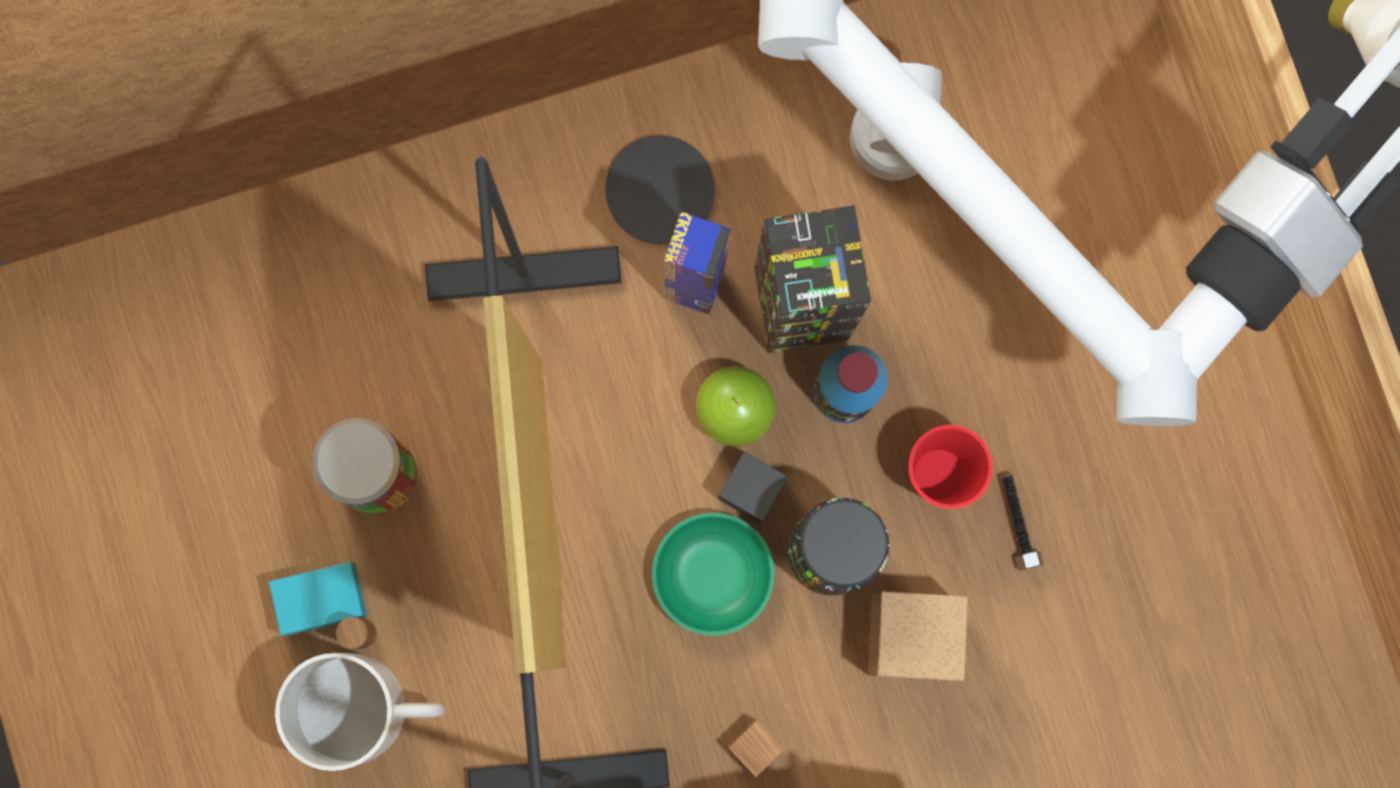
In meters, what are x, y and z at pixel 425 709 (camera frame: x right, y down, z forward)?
(-0.212, 0.244, 1.652)

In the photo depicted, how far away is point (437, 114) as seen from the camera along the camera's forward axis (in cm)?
221.6

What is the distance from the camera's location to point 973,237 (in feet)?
5.830

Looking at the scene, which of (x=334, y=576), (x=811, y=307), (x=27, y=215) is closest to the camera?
(x=811, y=307)

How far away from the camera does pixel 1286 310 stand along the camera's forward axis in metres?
1.721

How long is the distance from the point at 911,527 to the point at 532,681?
51.1 cm

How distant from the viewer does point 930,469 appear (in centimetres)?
174.9

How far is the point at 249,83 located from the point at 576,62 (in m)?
0.390

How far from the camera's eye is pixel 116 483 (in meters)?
1.742

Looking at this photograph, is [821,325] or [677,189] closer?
[821,325]

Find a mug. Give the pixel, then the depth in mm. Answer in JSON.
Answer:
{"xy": [343, 710], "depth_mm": 1718}

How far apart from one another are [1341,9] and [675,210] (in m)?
0.552

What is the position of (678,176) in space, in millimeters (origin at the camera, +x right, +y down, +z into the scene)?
(-18, -181, 1775)

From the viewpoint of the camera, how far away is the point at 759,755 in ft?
5.551

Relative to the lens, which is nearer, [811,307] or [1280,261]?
[1280,261]

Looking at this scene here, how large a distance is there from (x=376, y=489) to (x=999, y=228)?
51.6 centimetres

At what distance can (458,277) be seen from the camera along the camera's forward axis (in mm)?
1754

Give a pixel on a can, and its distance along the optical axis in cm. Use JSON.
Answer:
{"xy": [364, 466], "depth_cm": 162.4}

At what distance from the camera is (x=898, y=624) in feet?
5.421
